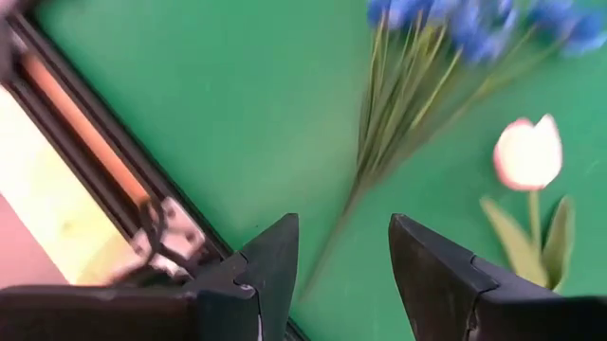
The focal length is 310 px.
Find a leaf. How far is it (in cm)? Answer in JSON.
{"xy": [524, 255], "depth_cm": 22.3}
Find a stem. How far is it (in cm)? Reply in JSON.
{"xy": [534, 193], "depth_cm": 22.6}
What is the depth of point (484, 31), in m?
0.22
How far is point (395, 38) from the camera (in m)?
0.24
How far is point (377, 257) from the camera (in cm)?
26.5
